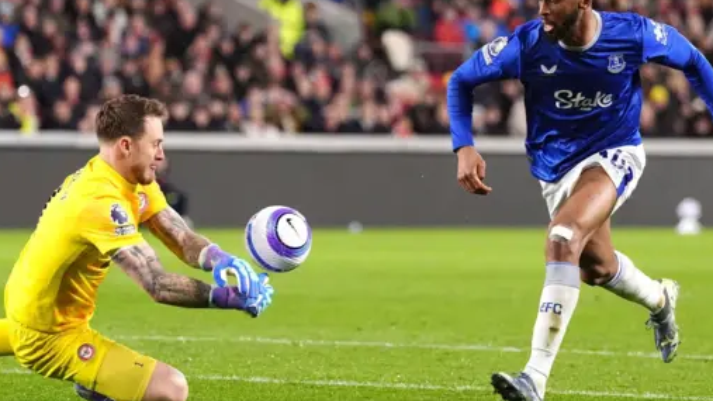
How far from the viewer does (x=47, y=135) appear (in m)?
46.0

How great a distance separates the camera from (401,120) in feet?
170

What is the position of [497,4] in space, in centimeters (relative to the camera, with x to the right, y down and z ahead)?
(232, -322, 5845)

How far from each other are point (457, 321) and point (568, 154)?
25.5ft

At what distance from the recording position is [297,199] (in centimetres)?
4953

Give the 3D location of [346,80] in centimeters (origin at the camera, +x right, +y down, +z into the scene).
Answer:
(-14, -176, 5215)

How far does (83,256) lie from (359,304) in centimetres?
1287

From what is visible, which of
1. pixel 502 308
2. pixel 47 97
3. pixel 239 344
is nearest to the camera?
pixel 239 344

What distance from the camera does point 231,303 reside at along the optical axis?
43.5 feet

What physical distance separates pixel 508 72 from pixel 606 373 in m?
2.56

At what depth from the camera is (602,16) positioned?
667 inches

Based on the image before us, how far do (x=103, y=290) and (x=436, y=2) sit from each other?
2896 centimetres

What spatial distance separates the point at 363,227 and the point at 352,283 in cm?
1904

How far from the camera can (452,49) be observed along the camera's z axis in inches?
2240

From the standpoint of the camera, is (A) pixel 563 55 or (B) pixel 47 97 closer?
(A) pixel 563 55

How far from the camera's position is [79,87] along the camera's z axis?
46.3 meters

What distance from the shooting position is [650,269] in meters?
35.3

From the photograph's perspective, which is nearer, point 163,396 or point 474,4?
point 163,396

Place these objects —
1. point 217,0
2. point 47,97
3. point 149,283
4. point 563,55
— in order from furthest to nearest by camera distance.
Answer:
point 217,0, point 47,97, point 563,55, point 149,283

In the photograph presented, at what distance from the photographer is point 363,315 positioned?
83.7 ft

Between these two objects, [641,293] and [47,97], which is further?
[47,97]

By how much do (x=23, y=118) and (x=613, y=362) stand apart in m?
26.7

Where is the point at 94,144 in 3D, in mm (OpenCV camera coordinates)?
(-3378, -726, 45718)
